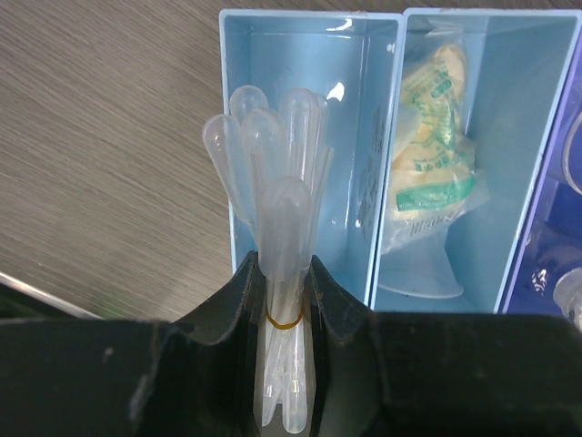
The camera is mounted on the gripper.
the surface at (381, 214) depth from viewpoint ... 177 millimetres
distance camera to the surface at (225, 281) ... 273 millimetres
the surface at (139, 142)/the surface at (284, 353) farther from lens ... the surface at (139, 142)
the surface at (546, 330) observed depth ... 34 millimetres
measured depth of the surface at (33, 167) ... 235 millimetres
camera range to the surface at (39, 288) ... 271 millimetres
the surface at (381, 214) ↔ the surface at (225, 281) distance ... 144 millimetres
